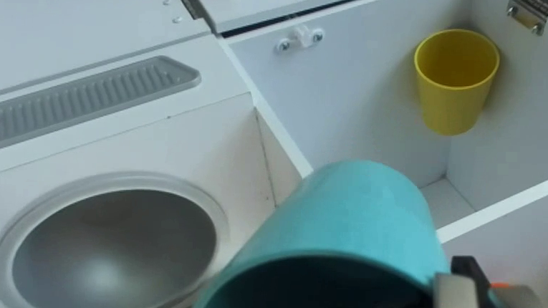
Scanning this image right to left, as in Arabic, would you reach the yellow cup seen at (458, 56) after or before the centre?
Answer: before
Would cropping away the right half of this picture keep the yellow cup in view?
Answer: no
